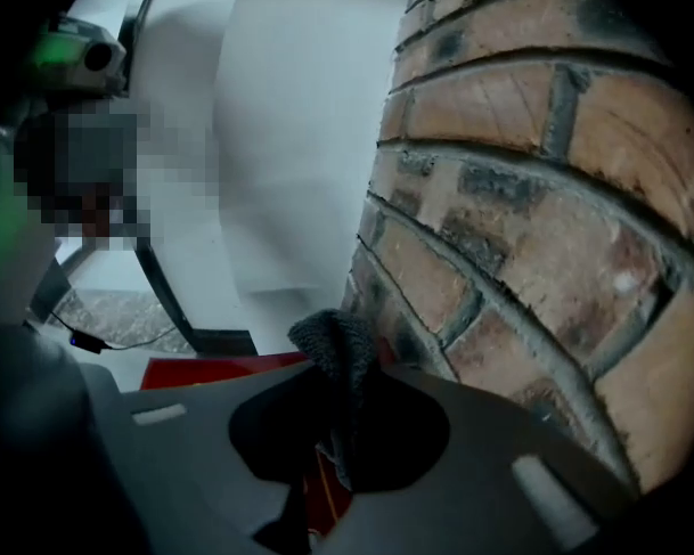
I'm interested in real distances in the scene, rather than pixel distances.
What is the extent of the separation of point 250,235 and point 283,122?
0.144 m

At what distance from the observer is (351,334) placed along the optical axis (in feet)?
0.315

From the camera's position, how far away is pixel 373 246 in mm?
196

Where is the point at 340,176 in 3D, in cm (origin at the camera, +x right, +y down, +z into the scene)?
(-0.8, -12.1, 18.7)

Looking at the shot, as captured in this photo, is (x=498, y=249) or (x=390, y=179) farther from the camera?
(x=390, y=179)

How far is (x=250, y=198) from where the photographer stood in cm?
18.3

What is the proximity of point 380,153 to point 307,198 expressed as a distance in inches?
3.94

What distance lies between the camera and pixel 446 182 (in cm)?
9.2

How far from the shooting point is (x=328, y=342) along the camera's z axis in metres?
0.092

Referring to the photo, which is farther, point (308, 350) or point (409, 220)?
point (409, 220)

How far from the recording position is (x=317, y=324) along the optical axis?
0.097 meters

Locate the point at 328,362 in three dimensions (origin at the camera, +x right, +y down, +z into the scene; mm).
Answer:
(-10, 46, 87)

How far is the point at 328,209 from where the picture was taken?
0.689 ft

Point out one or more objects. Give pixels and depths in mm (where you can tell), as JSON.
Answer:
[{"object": "red brick wall", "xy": [531, 275]}, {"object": "pale white wall panel", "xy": [293, 161], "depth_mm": 167}, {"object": "red metal fire extinguisher box", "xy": [213, 368]}]

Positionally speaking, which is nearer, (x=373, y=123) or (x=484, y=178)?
(x=484, y=178)

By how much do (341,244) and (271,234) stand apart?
3.83 inches

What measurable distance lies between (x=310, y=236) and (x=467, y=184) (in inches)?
7.50

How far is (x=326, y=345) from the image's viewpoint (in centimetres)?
9.0
